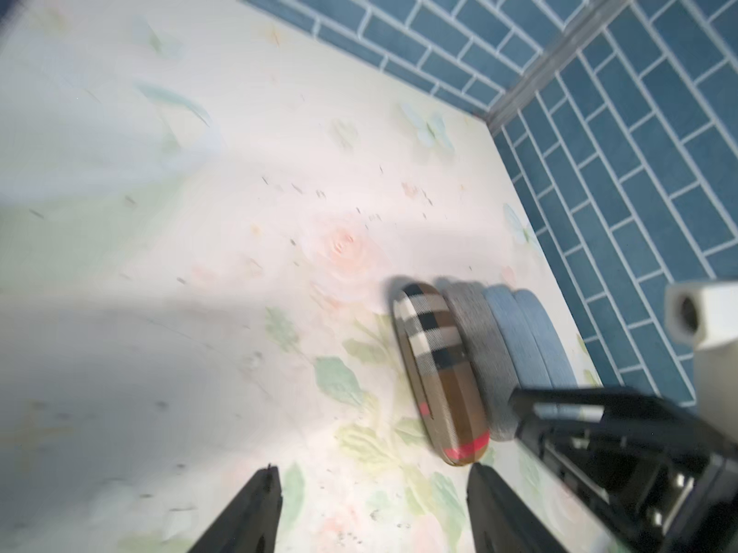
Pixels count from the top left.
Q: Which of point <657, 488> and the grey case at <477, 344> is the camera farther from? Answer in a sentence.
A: Between point <657, 488> and the grey case at <477, 344>, the object deeper in the scene is the grey case at <477, 344>.
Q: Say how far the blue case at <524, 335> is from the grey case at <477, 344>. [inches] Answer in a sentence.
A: The blue case at <524, 335> and the grey case at <477, 344> sit about 3.5 inches from each other.
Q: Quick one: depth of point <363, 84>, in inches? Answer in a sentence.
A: Seen from the camera, point <363, 84> lies at a depth of 18.0 inches.
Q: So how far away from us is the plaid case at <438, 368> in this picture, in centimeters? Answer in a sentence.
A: The camera is separated from the plaid case at <438, 368> by 26.3 centimeters.
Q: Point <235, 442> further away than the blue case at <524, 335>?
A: no
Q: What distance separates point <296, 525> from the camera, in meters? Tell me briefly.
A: Point <296, 525> appears at a camera distance of 0.192 meters.
